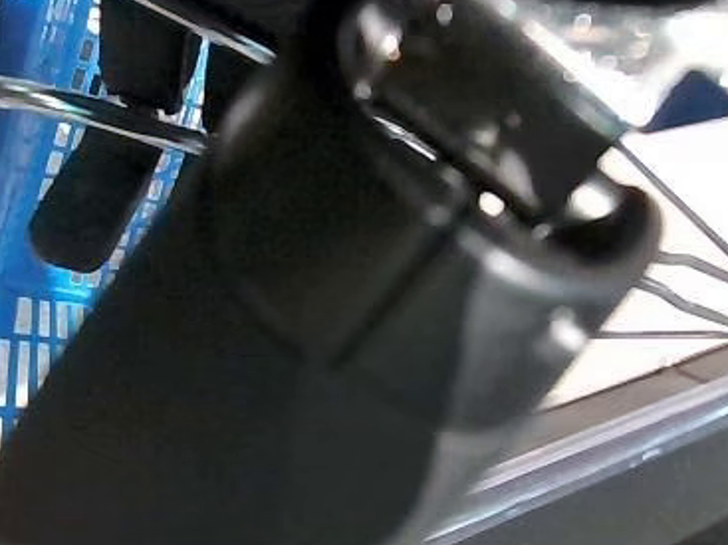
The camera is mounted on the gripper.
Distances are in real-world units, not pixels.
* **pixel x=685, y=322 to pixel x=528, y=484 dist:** 15.9 in
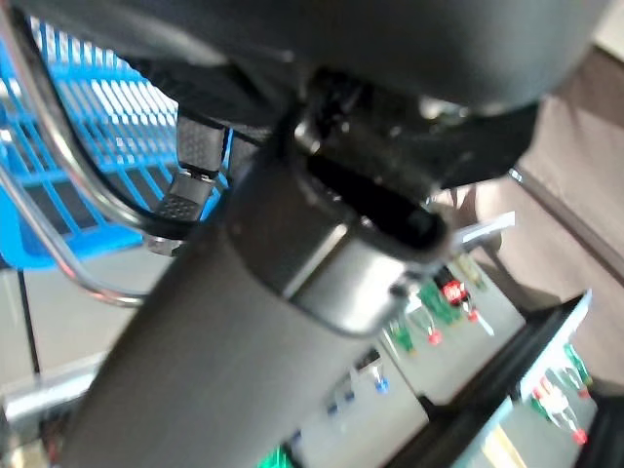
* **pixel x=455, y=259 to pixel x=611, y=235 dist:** 25.7 in
